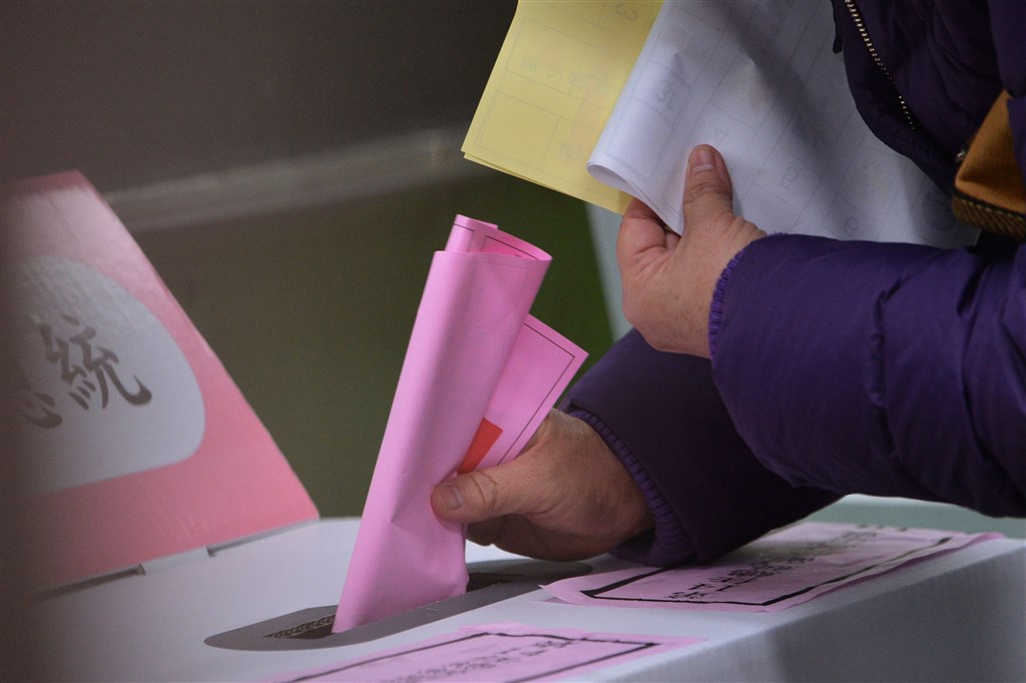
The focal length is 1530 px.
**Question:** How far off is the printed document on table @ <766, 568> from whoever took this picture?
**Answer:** 0.877 m

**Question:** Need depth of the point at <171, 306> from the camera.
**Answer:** 1.106 m

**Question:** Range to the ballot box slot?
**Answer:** 0.854 m

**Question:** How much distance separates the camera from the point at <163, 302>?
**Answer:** 1.105 m

